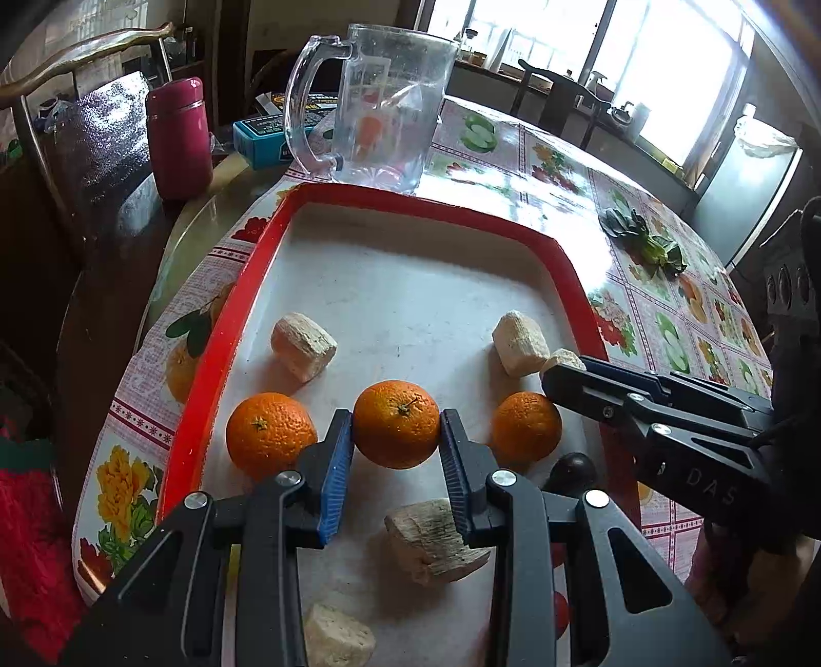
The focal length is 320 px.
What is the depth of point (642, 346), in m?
0.221
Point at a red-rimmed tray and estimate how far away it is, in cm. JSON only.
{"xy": [228, 340], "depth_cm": 12.9}
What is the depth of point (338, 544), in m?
0.107
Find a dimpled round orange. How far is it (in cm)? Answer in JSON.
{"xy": [396, 424], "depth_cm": 10.7}
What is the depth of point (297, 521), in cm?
6.7
